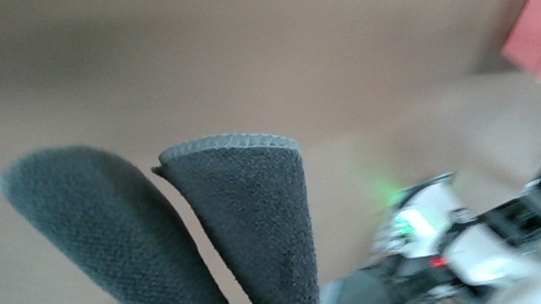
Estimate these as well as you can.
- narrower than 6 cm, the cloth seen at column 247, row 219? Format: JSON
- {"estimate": true}
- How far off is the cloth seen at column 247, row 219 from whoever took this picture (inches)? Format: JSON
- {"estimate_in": 6.0}
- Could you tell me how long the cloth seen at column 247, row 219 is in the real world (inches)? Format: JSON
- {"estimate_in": 2.7}
